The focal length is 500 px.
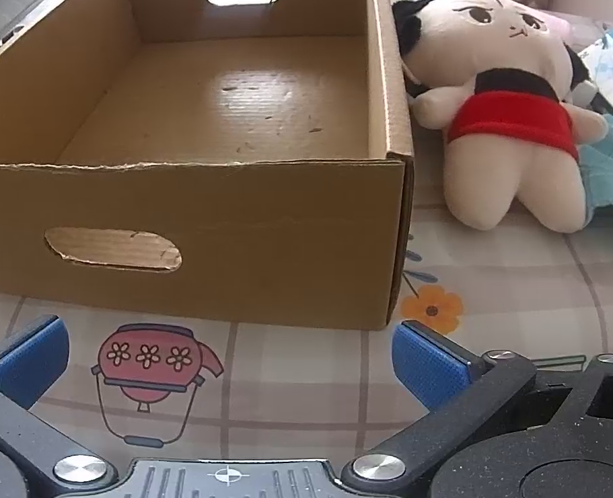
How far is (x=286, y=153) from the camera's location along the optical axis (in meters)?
0.37

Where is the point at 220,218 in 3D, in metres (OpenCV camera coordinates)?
(-0.036, -0.013, 0.208)

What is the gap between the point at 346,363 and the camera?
0.836 feet

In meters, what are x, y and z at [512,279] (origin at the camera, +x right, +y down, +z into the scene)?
(0.121, 0.019, 0.278)

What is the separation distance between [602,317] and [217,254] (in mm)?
216

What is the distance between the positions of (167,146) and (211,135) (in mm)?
37

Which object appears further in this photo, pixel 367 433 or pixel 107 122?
pixel 107 122

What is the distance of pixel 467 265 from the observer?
0.29 m

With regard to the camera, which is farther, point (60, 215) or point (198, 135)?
point (198, 135)

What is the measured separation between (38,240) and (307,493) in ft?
0.74

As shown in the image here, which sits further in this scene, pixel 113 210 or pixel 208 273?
pixel 208 273

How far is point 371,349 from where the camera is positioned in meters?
0.26

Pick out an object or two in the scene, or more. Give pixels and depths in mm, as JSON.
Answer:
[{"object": "cardboard box", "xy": [162, 226], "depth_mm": 215}]

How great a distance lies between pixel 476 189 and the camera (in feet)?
0.96

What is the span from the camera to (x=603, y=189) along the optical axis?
284 millimetres

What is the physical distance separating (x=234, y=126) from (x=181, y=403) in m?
0.24

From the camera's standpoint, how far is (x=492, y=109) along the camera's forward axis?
0.957 ft

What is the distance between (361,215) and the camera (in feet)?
0.66
